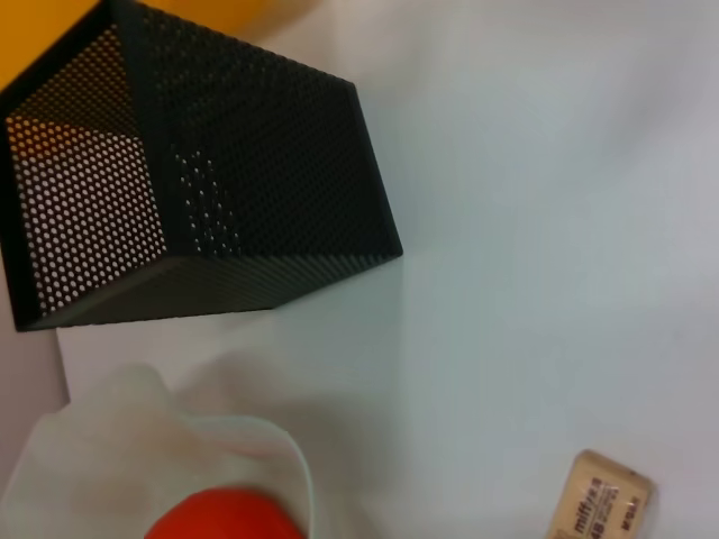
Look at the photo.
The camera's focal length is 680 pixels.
Q: Camera distance of the tan eraser at 598,513?
A: 19.9 cm
Q: Checking: how far is the point at 501,107 from my camera right now?
A: 22.8 cm
Q: Looking at this photo, what's the depth of the point at 583,121?
A: 21.3 cm
Q: In this picture, how far from the camera is the point at 606,218?
A: 20.9 cm
Q: Distance between the point at 573,451 and the tan eraser at 598,513 please
A: 2.1 cm
